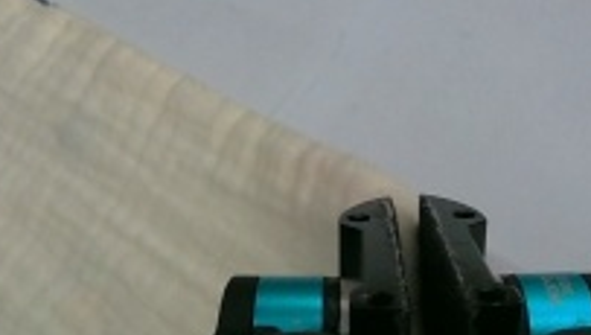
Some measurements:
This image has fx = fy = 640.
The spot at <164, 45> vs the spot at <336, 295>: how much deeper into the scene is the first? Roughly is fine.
13 cm
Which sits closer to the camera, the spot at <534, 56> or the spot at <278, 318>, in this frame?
the spot at <278, 318>
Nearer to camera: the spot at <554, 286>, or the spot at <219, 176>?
the spot at <554, 286>
